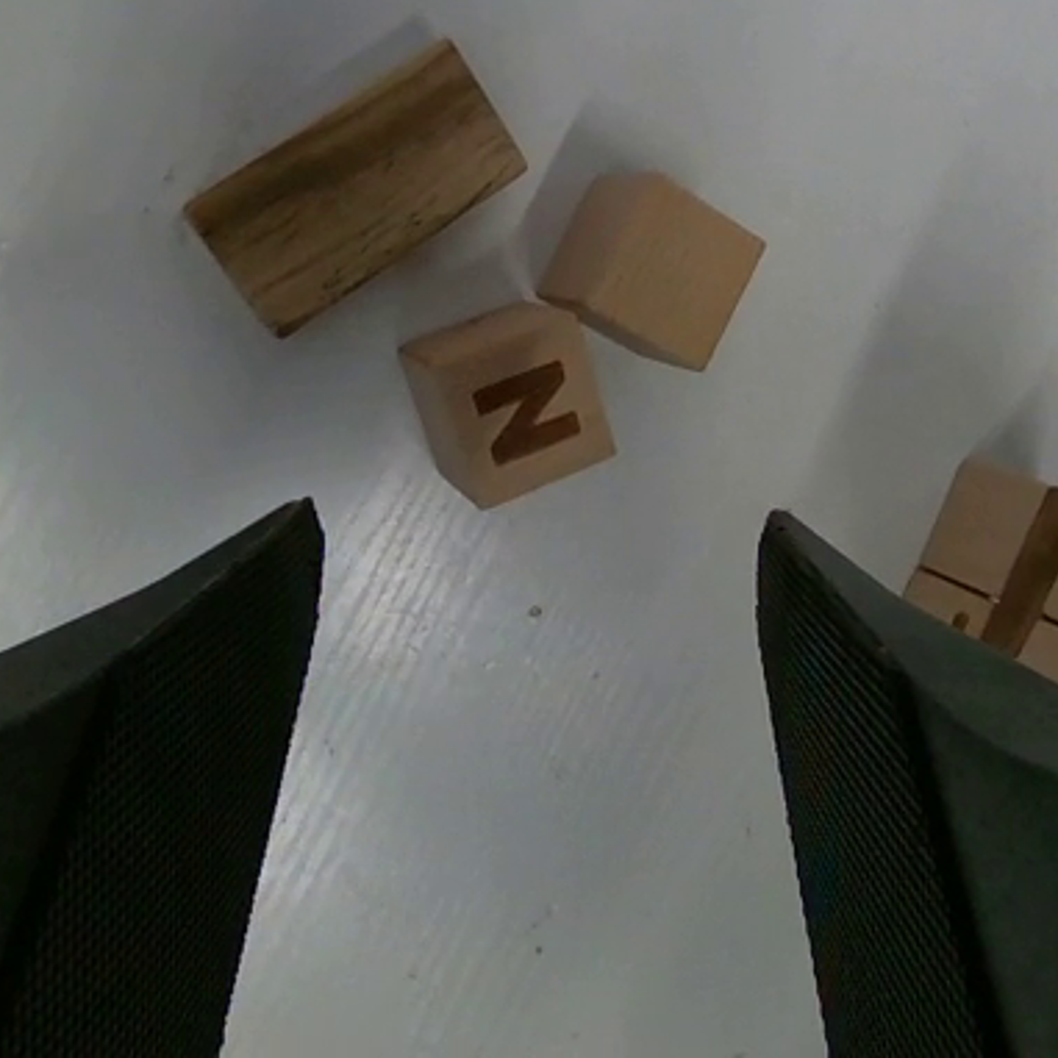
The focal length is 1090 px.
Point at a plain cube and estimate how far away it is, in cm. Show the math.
Pixel: (651, 267)
Edges: (570, 224), (734, 306)
Apparent span = √((734 − 570)² + (306 − 224)²) = 183 px
Physical span ≈ 3.8 cm
Depth = focal length × physical span / apparent span = 1090 × 3.8 / 183 = 22.6 cm
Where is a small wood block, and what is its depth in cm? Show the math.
Pixel: (331, 209)
Edges: (231, 273), (487, 102)
Apparent span = √((487 − 231)² + (273 − 102)²) = 308 px
Physical span ≈ 5.8 cm
Depth = focal length × physical span / apparent span = 1090 × 5.8 / 308 = 20.5 cm
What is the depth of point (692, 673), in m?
0.26
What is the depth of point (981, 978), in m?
0.07
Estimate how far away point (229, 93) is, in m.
0.20
